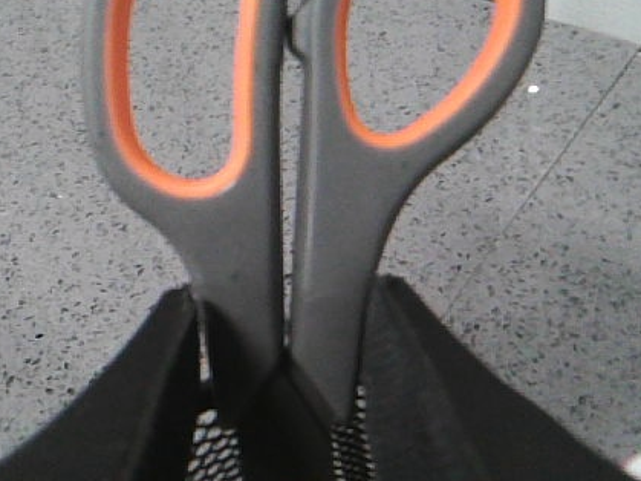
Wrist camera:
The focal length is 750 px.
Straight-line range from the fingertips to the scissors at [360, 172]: 29 millimeters.
